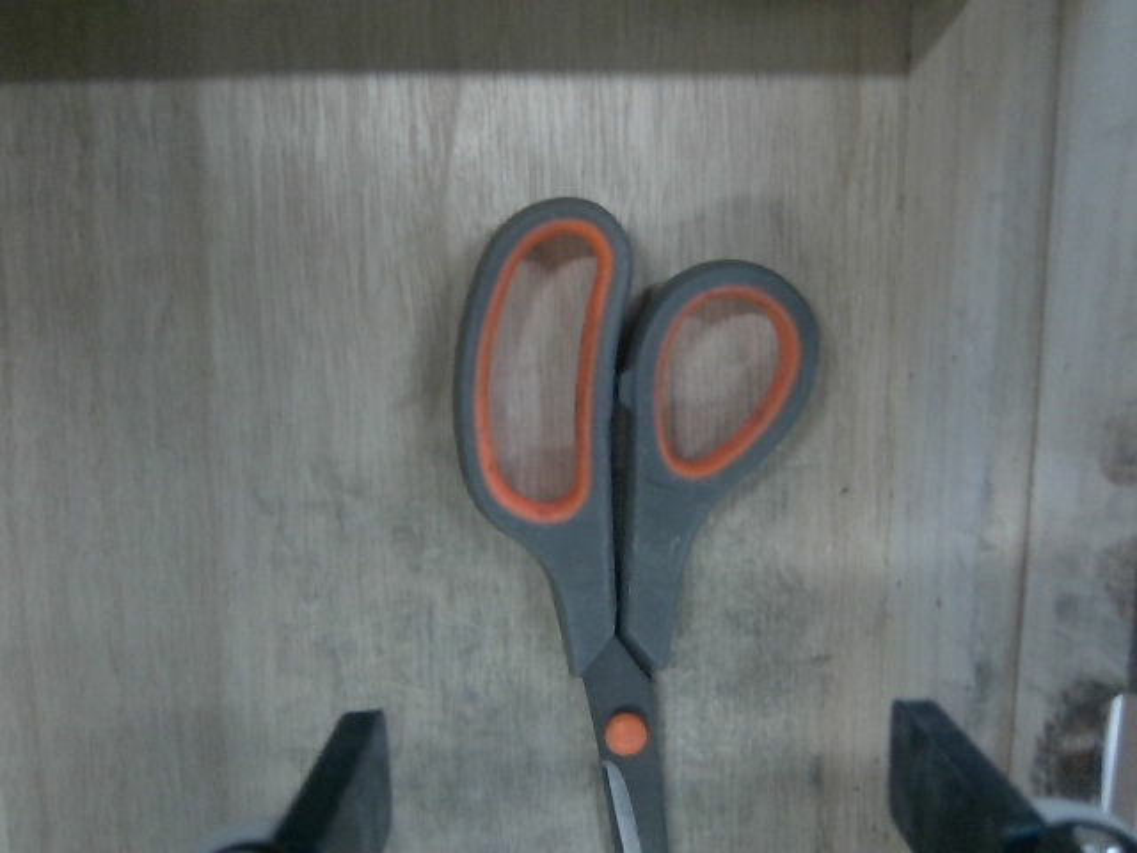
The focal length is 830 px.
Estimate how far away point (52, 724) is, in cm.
18.6
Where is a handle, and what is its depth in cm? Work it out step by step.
Location: (565, 532)
Endpoints: (456, 430), (610, 437)
Apparent size = √((610 − 456)² + (437 − 430)²) = 154 px
Actual size ≈ 3.3 cm
Depth = focal length × actual size ÷ apparent size = 830 × 3.3 ÷ 154 = 17.8 cm
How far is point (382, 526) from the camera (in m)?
0.185
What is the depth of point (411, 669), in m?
0.191
